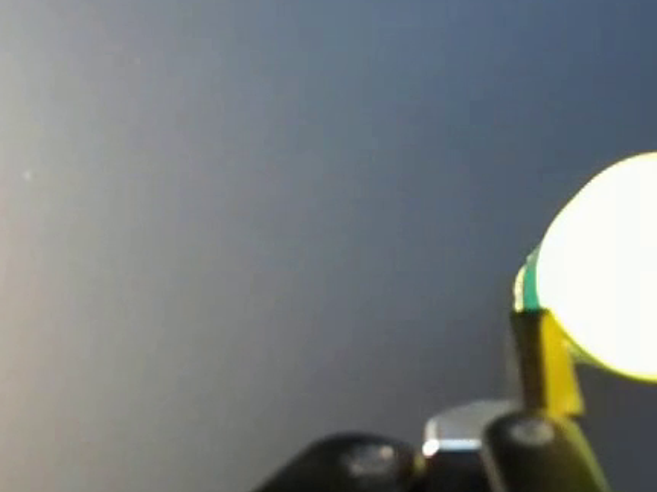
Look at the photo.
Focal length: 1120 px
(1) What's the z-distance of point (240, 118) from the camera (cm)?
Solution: ~29.4 centimeters
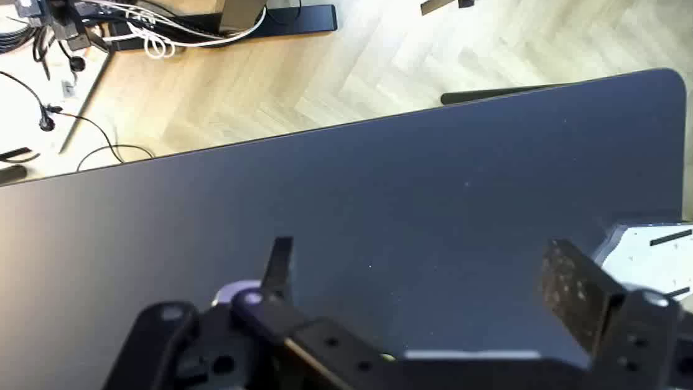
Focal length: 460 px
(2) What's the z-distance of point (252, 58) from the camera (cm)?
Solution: ~130.9 centimeters
